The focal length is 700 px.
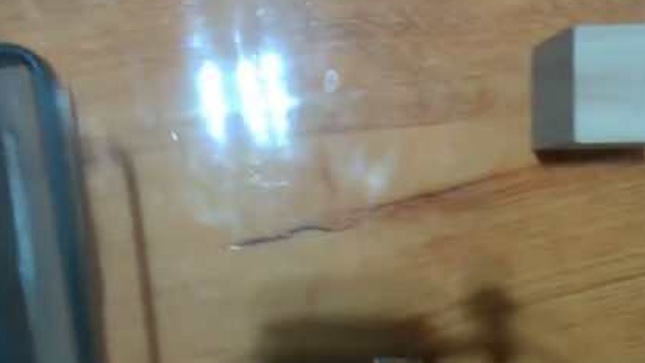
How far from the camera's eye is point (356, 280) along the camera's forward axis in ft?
1.342

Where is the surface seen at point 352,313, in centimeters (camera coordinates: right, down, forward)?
(1.7, 7.7, 40.9)

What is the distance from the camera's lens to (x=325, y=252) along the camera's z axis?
0.408 meters

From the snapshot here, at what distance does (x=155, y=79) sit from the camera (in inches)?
15.76

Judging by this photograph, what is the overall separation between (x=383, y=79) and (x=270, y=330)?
159mm

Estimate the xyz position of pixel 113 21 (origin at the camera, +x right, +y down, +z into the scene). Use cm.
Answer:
(-11.9, -9.1, 39.9)

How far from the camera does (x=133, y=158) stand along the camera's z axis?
39.9 centimetres

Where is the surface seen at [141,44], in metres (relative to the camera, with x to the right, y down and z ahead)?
(-0.103, -0.078, 0.400)

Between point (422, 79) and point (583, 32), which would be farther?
point (422, 79)

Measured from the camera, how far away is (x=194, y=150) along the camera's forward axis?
15.82 inches

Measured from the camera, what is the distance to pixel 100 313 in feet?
1.301

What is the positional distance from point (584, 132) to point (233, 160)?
0.610 ft

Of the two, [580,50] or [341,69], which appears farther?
[341,69]

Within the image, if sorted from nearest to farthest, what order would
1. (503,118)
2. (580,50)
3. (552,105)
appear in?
(580,50), (552,105), (503,118)

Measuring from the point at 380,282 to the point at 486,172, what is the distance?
88 millimetres

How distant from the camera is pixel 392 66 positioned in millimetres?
413

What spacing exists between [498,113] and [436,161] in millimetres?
46

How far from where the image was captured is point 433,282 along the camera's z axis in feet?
1.356

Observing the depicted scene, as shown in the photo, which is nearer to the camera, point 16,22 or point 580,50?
point 580,50

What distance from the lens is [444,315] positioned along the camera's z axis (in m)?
0.414

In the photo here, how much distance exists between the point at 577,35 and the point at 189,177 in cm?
21.6

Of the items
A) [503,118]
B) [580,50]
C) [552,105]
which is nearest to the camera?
[580,50]

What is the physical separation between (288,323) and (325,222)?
0.062 meters
